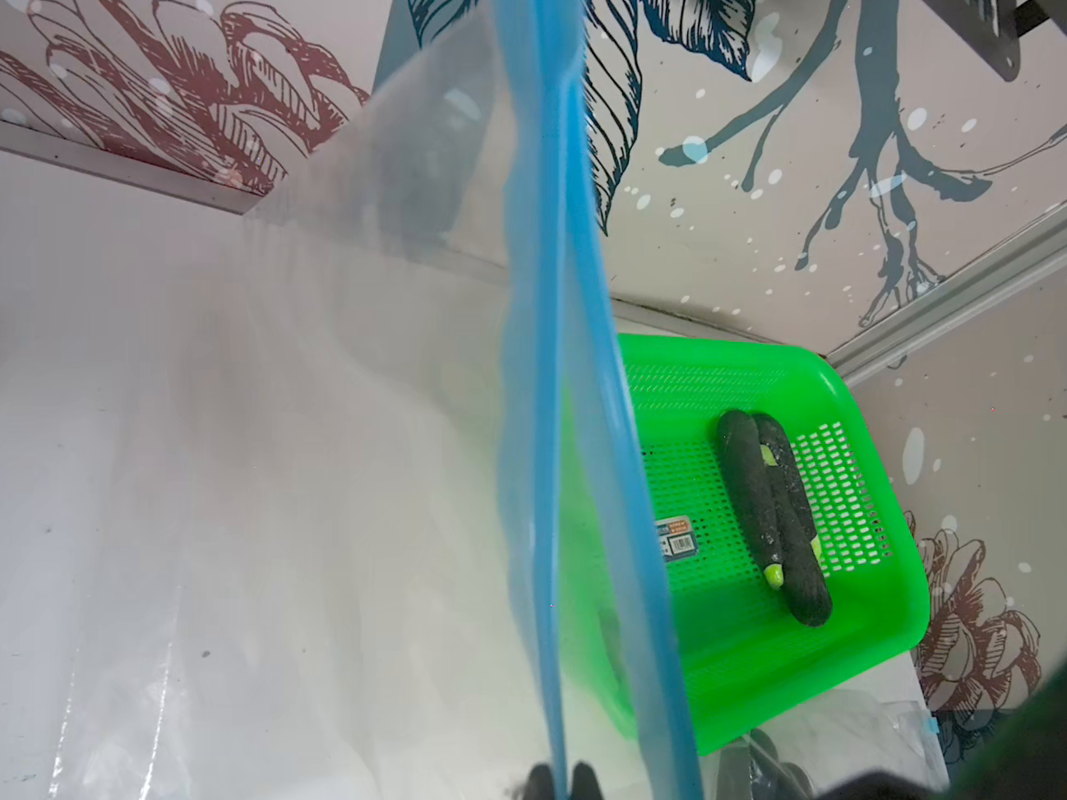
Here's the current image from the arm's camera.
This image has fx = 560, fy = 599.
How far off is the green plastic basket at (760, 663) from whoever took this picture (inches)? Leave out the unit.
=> 17.5
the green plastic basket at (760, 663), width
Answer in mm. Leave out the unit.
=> 196
